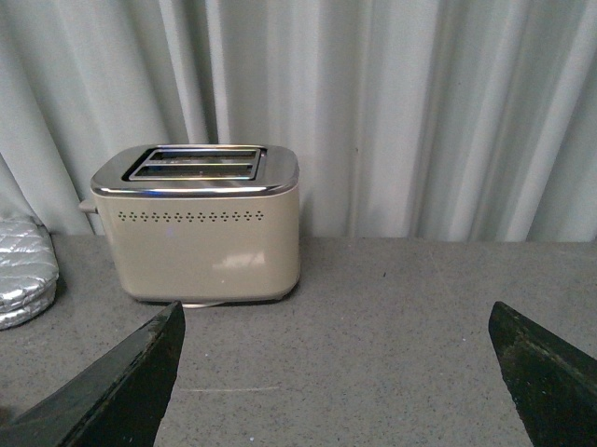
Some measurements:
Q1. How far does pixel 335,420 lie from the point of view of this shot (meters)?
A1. 0.368m

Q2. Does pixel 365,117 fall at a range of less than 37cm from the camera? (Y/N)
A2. N

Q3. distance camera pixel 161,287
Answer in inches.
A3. 19.2in

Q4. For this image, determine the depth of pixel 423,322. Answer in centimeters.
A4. 48.4cm

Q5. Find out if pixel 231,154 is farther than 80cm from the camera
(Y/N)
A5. N

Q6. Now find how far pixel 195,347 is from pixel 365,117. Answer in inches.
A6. 17.0in

